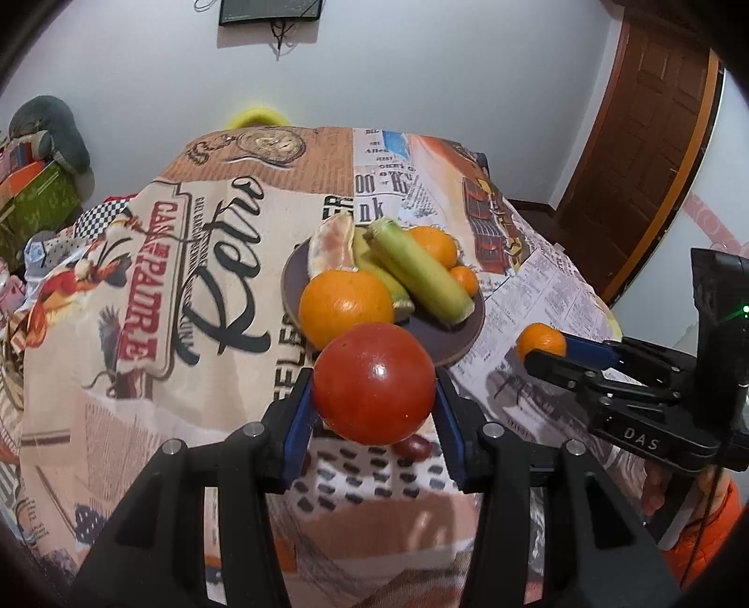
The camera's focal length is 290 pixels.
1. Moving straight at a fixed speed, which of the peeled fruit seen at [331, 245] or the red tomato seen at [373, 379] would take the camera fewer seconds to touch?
The red tomato
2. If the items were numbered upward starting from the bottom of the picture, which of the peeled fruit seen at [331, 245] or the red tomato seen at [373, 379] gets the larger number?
The peeled fruit
